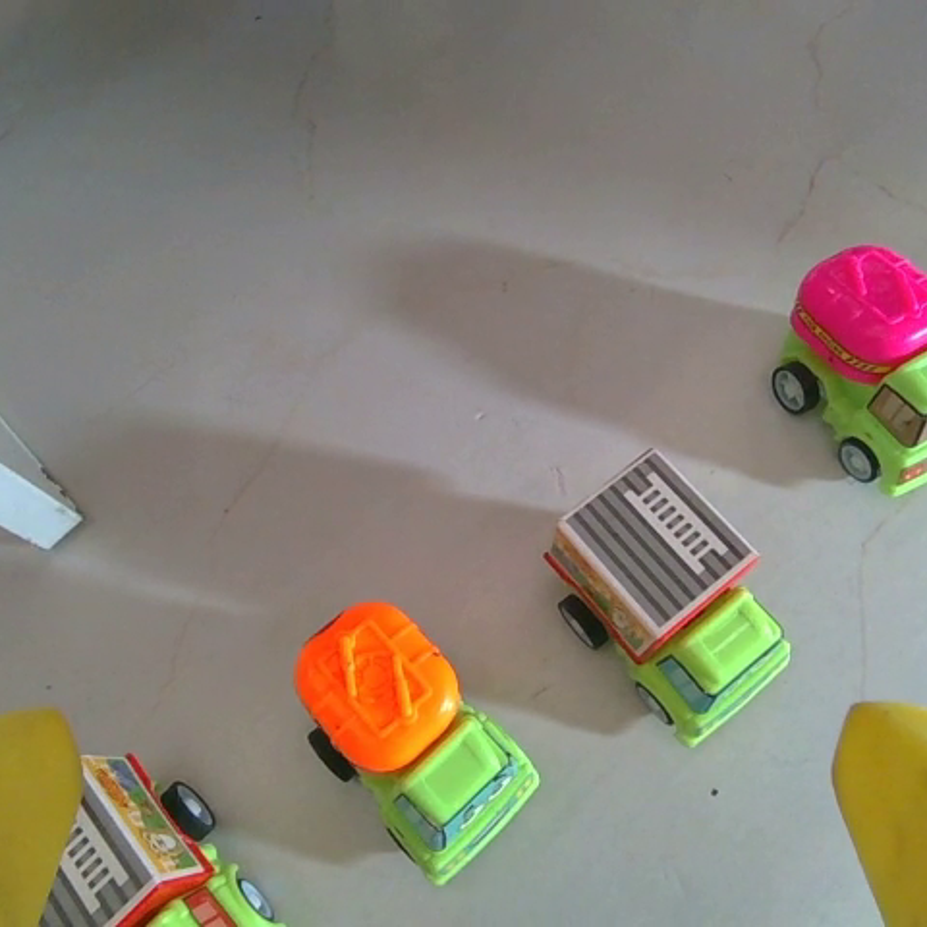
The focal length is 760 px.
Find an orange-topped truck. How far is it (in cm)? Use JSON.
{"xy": [447, 777], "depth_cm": 13.5}
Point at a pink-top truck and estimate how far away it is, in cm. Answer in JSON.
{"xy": [900, 391], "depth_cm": 16.0}
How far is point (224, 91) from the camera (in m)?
0.26
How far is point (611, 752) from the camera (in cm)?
16.1
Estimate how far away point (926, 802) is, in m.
0.08
